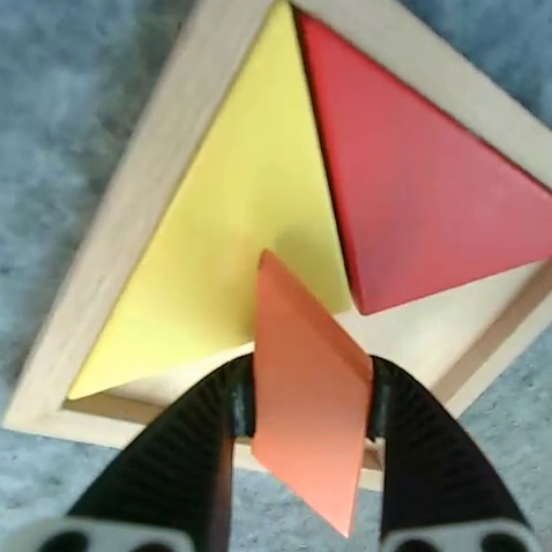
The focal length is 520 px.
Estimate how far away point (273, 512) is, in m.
0.184
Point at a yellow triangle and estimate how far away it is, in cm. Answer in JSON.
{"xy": [221, 252], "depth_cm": 10.7}
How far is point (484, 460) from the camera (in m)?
0.089
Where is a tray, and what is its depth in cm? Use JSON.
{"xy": [118, 263], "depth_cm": 10.3}
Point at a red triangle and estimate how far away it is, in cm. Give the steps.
Position in the image: (427, 193)
Endpoints: (345, 267), (453, 120)
Span in pixels = √((453 − 345)² + (267 − 120)²) = 182 px
Physical span ≈ 3.9 cm
Distance from the camera = focal length × physical span ÷ span in pixels = 520 × 3.9 ÷ 182 = 11.1 cm
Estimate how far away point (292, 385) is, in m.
0.112
